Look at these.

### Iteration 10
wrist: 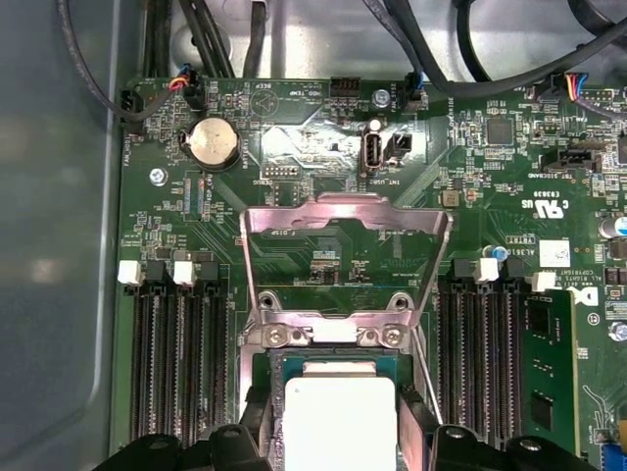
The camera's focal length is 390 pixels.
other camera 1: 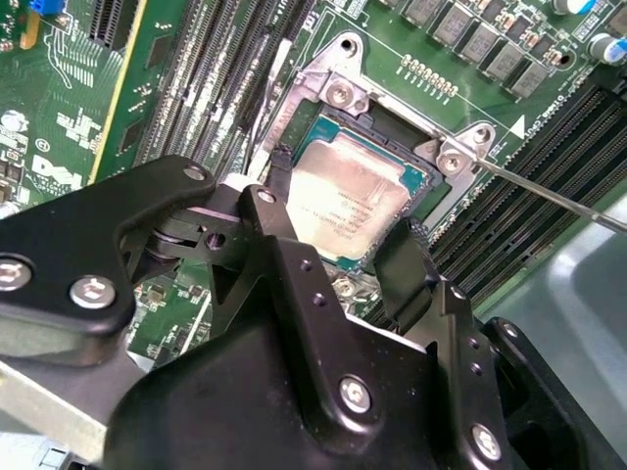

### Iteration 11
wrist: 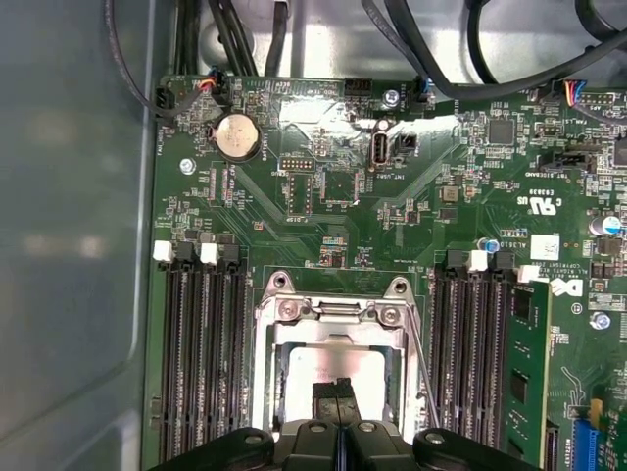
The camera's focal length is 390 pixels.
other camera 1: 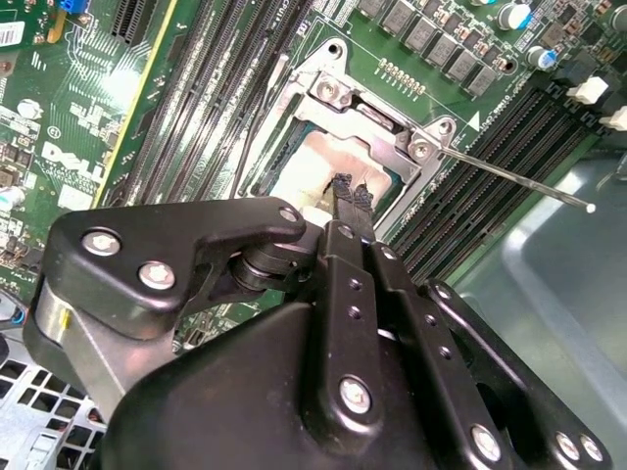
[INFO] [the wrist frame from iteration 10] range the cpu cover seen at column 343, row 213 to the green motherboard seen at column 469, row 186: 0.084m.
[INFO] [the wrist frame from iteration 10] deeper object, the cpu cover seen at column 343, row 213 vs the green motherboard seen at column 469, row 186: The green motherboard.
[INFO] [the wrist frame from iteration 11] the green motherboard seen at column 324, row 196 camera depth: 0.182m.
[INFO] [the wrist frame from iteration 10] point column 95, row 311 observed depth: 0.150m.
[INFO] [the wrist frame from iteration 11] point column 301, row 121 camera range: 0.183m.
